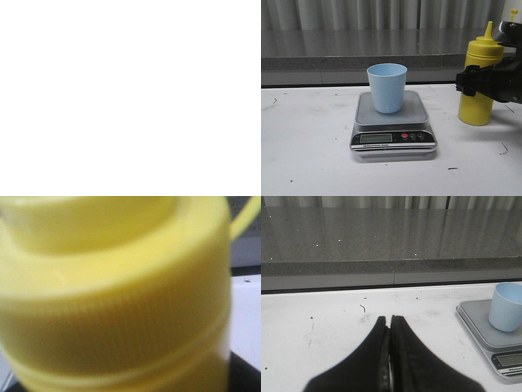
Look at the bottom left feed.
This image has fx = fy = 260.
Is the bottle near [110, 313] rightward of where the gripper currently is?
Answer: no
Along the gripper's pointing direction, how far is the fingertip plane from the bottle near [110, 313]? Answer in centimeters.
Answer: about 9.0 centimeters
